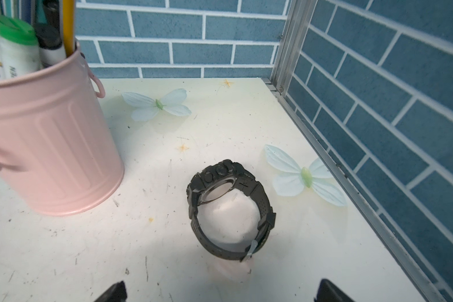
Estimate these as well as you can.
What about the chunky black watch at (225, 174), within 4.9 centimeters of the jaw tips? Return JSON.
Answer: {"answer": false}
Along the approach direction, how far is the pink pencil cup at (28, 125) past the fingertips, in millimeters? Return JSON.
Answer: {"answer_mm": 60}
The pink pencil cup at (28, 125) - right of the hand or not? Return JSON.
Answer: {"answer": false}
